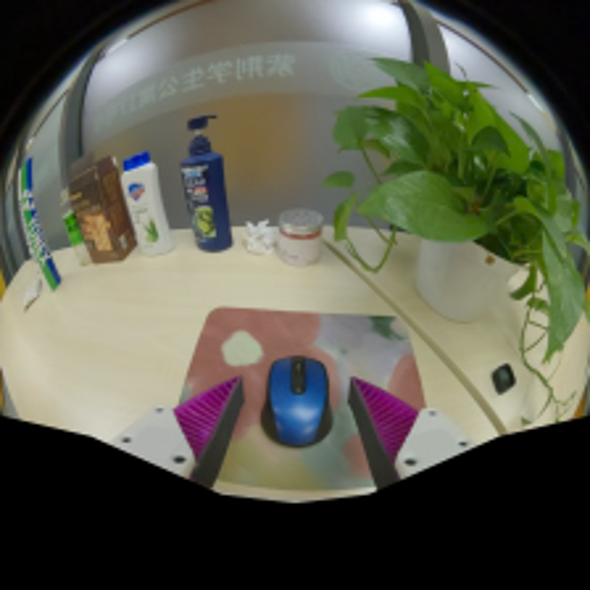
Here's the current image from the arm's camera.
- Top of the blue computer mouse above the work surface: 4 cm.
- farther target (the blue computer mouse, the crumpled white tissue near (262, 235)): The crumpled white tissue.
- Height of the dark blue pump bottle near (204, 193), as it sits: 19 cm.
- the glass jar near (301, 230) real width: 6 cm.
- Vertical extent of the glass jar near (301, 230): 7 cm.
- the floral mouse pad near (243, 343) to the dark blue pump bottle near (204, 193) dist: 23 cm.
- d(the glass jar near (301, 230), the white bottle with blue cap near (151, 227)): 27 cm.
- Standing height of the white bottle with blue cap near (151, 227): 19 cm.
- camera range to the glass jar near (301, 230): 33 cm.
